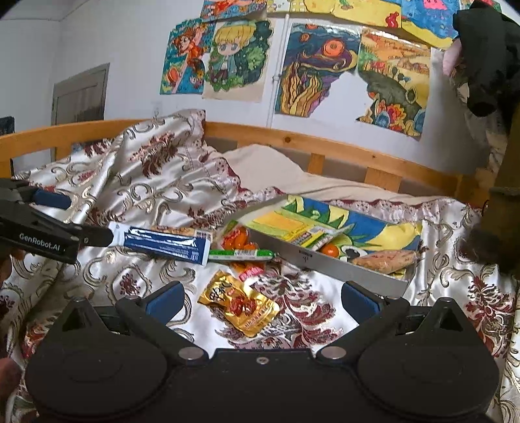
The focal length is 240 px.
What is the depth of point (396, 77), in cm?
60.8
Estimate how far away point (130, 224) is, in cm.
39.3
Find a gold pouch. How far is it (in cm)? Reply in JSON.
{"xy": [239, 303], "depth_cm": 29.2}
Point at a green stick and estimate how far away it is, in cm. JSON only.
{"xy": [242, 254], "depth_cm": 35.5}
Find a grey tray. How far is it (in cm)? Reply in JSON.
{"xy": [344, 268], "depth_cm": 33.7}
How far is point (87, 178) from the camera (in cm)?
38.1
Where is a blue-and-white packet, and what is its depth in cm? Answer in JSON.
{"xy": [162, 242], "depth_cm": 35.0}
